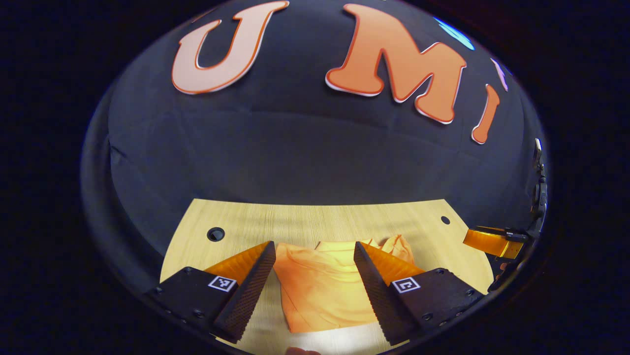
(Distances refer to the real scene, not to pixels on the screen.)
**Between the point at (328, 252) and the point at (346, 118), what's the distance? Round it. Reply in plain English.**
15 in

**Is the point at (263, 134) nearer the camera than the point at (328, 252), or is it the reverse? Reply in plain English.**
the point at (263, 134)

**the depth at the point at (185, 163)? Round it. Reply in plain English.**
Around 12 in.

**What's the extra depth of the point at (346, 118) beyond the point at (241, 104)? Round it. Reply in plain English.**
The point at (346, 118) sits 2 in further back.

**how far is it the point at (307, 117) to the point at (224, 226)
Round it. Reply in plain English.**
Somewhere around 17 in.

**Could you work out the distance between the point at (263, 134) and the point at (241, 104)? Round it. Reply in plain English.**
It comes to 3 in.

